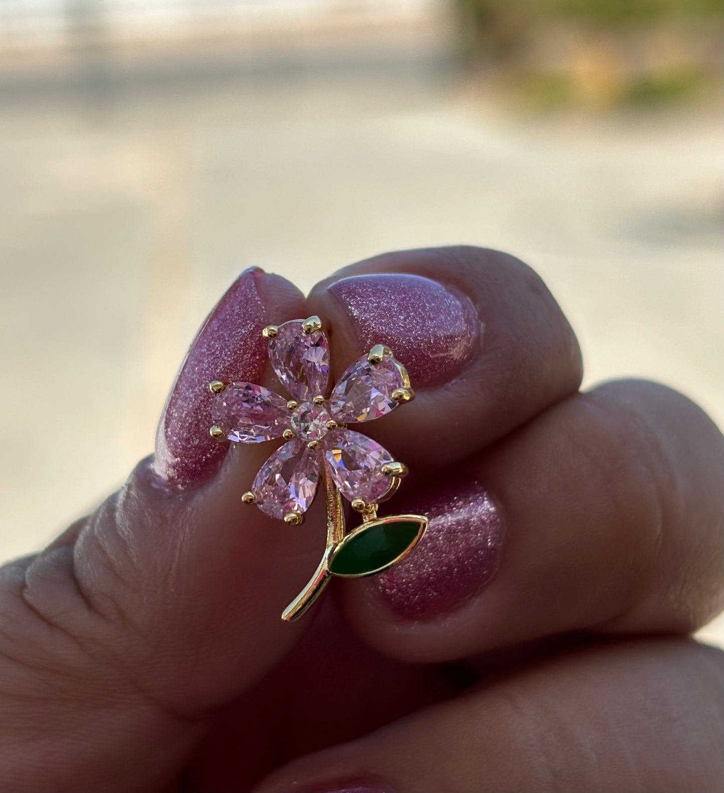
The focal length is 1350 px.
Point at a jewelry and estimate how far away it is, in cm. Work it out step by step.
Location: (322, 450)
Endpoints: (284, 323), (363, 576)
Size in pixels = sqrt((363 - 284)^2 + (576 - 323)^2) = 265 px
True size: about 2.0 cm
Depth = focal length * true size / size in pixels = 1350 * 2.0 / 265 = 10.2 cm
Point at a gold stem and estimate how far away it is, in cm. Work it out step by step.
Location: (330, 544)
Endpoints: (297, 618), (326, 465)
Size in pixels = sqrt((326 - 297)^2 + (618 - 465)^2) = 156 px
True size: about 1.2 cm
Depth = focal length * true size / size in pixels = 1350 * 1.2 / 156 = 10.4 cm
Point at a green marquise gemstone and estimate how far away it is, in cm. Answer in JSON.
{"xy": [375, 546], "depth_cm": 10.5}
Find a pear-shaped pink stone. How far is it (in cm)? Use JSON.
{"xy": [300, 360], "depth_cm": 10.4}
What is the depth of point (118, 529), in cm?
11.3
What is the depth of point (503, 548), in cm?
11.5
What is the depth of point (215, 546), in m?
0.108
